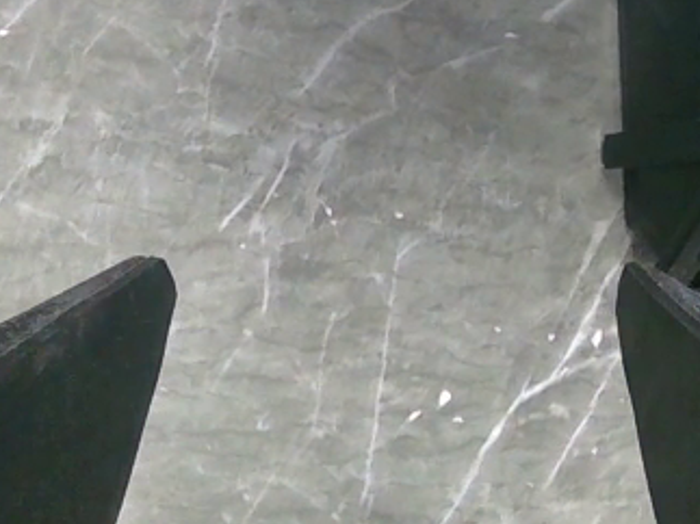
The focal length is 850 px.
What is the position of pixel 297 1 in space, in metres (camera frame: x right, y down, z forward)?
(-0.019, -0.096, 0.309)

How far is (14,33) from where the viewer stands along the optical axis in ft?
0.959

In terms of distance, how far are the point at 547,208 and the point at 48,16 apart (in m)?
0.196

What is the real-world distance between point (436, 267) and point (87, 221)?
12.6cm

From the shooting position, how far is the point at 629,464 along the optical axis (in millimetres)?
345

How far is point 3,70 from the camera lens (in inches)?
11.51

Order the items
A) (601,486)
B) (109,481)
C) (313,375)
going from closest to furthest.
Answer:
1. (109,481)
2. (313,375)
3. (601,486)

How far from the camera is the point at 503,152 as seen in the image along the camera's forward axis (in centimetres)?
32.7

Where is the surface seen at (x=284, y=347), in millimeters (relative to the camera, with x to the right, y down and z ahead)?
(-23, 30, 316)

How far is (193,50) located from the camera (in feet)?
0.995

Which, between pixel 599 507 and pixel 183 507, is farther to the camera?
pixel 599 507

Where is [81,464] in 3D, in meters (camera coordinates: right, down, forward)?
(-0.038, 0.029, 0.129)

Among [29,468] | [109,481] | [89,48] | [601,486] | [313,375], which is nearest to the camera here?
[29,468]

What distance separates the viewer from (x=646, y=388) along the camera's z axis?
13.4 cm

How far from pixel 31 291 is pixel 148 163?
2.27 inches

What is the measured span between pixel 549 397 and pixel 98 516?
9.17 inches

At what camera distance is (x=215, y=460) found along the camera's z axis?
0.314 metres

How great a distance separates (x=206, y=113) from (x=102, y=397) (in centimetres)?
18.6

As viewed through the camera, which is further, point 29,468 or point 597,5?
point 597,5

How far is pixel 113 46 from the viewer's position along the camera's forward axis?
0.978 feet

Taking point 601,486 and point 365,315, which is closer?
point 365,315

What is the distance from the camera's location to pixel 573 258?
33.5 cm

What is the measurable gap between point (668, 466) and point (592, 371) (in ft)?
0.721
